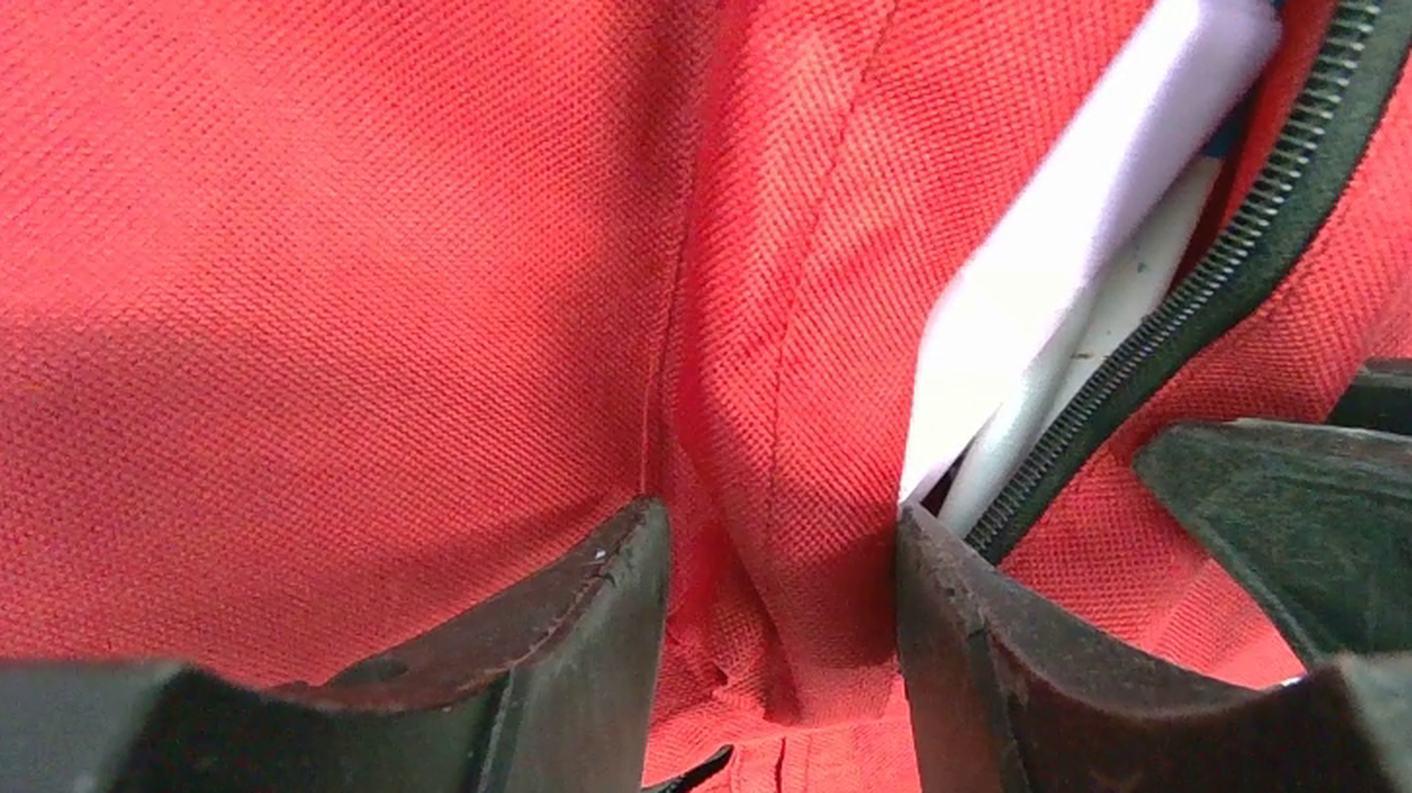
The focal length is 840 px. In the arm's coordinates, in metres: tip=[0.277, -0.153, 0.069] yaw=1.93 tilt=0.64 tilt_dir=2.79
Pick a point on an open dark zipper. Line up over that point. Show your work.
Open dark zipper: pixel (1265, 199)
Spot straight below the gripper: (776, 518)
Error right in the image: about 0.047 m
Error up in the image: about 0.058 m
Image right, in the arm's axes = (cos(yaw), sin(yaw)) = (cos(1.93), sin(1.93)) = (-0.352, 0.936)
Image up, in the arm's axes = (-sin(yaw), cos(yaw)) = (-0.936, -0.352)
Move = error right * image right + error up * image up = 0.047 * (-0.352, 0.936) + 0.058 * (-0.936, -0.352) = (-0.071, 0.024) m
Goal = tip + move = (0.277, -0.153) + (-0.071, 0.024) = (0.206, -0.129) m
Distance to move = sqrt((-0.071)^2 + 0.024^2) = 0.075 m
Lined up before moving (within 0.02 m)? 0.075 >= 0.02, so no
